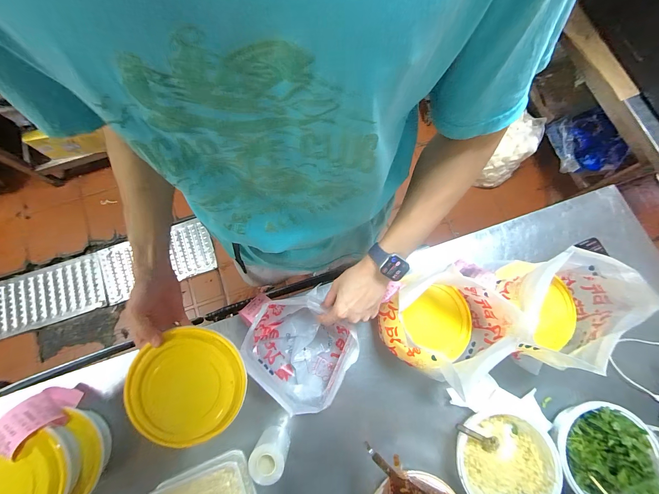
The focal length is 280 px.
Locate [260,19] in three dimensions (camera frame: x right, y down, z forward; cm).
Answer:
(-3.8, -12.6, 15.4)

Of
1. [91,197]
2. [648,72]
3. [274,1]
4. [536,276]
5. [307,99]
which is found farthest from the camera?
[91,197]

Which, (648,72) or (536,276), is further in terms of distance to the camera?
(648,72)

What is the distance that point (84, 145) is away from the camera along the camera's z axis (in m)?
1.299

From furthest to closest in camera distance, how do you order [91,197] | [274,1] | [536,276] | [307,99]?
[91,197]
[536,276]
[307,99]
[274,1]

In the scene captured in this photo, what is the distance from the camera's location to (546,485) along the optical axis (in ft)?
1.566

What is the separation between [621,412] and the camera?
496mm

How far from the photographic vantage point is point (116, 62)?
0.543 feet

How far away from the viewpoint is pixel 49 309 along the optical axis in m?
1.397

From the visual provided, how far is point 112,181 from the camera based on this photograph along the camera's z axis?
141.1cm

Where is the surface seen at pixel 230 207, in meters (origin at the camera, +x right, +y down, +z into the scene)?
(-0.103, -0.041, 0.286)

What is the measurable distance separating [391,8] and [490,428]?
67.1 centimetres

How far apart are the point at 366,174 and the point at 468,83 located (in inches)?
4.74

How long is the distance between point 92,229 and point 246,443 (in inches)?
58.35

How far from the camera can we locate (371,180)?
288 mm

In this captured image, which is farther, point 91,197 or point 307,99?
point 91,197

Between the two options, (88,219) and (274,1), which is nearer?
(274,1)

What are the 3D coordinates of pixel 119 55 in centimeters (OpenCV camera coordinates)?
(-12.3, -11.2, 16.2)

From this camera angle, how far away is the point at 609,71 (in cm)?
114.2

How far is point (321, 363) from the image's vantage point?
547 millimetres

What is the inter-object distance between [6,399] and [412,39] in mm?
1046

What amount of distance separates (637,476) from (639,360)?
0.720ft

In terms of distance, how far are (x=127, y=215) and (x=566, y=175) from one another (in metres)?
1.930
